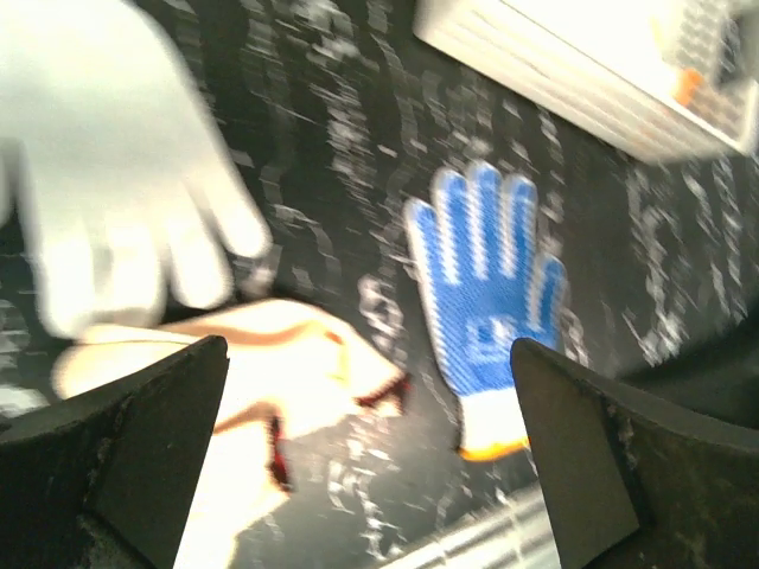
To reach the white glove at (131, 178), the blue-dotted glove at (489, 296) would have to move horizontally in the image, toward the left.
The answer for where the white glove at (131, 178) is vertically in the image relative to the blue-dotted glove at (489, 296) is up.
